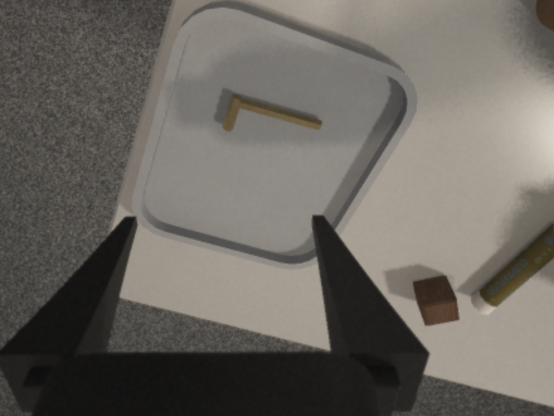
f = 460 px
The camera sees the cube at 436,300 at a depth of 335 mm.
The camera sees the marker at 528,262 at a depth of 326 mm.
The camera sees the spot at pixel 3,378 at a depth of 1769 mm.
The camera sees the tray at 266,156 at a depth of 275 mm.
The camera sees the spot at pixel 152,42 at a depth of 973 mm.
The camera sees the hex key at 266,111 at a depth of 250 mm.
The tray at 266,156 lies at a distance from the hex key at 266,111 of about 34 mm.
